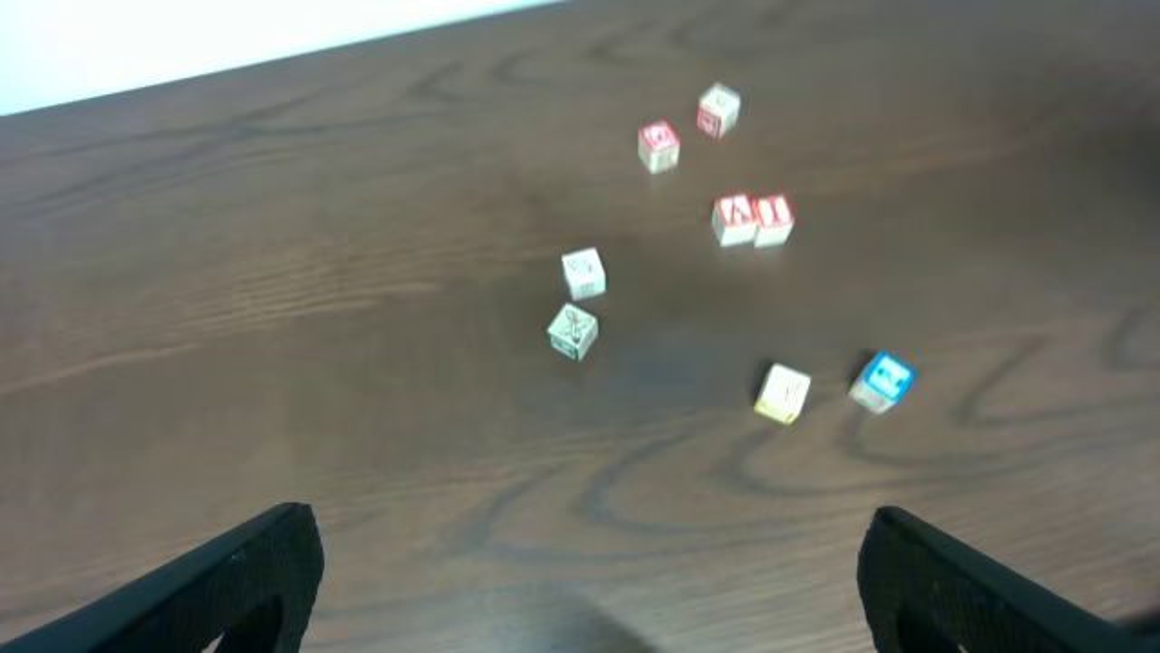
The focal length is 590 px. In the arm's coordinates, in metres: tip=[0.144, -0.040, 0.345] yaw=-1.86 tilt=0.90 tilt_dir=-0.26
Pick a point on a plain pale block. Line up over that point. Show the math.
Plain pale block: pixel (573, 327)
Going straight down, the gripper lands at: (598, 592)
Offset right in the picture ≈ -0.020 m
Offset up in the picture ≈ 0.193 m
Picture right, in the arm's axes = (cos(yaw), sin(yaw)) = (cos(-1.86), sin(-1.86)) = (-0.285, -0.958)
Picture up, in the arm's axes = (-sin(yaw), cos(yaw)) = (0.958, -0.285)
Move = offset right × picture right + offset up × picture up = -0.020 × (-0.285, -0.958) + 0.193 × (0.958, -0.285) = (0.191, -0.036) m
Target = tip + move = (0.144, -0.040) + (0.191, -0.036) = (0.335, -0.076) m
Distance to move = √(0.191² + (-0.036)²) = 0.194 m
Lined up before the move (within 0.02 m)? 0.194 ≥ 0.02, so no
